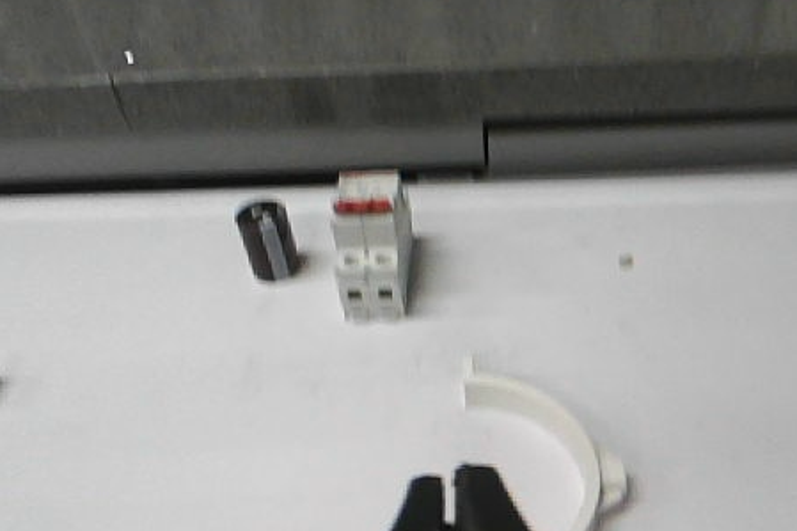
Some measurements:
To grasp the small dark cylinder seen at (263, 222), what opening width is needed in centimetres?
roughly 2.8 centimeters
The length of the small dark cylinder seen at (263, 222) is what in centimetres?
roughly 4.8 centimeters
